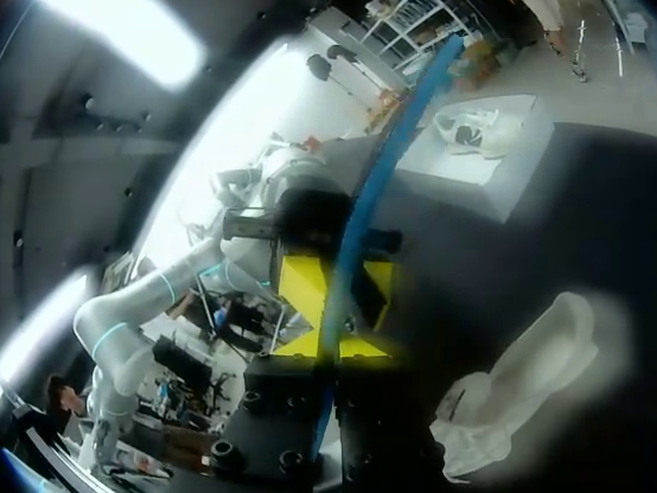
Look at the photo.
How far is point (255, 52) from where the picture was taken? ~3.36 m
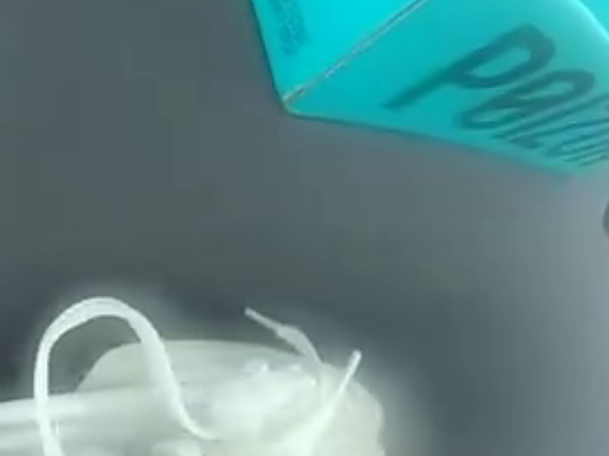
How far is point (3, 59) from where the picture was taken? ~0.18 m
